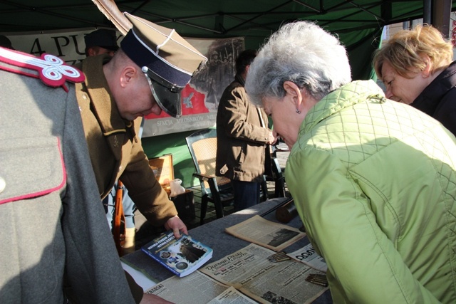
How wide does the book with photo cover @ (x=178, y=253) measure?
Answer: 0.15 meters.
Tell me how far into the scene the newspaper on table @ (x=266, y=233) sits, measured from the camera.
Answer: 1.81 meters.
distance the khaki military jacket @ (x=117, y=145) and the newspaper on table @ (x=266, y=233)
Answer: 0.73 meters.
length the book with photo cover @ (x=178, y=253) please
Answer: 0.25 meters.
